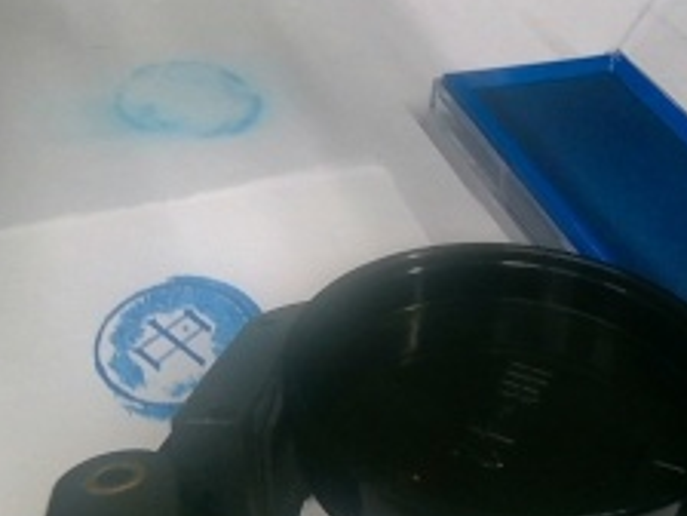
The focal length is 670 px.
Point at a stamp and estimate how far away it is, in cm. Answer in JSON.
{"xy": [173, 327], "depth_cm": 17.3}
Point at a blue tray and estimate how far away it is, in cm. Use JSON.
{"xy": [639, 188], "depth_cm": 22.0}
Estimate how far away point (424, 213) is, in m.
0.216
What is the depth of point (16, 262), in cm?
17.8
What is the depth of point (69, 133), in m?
0.212
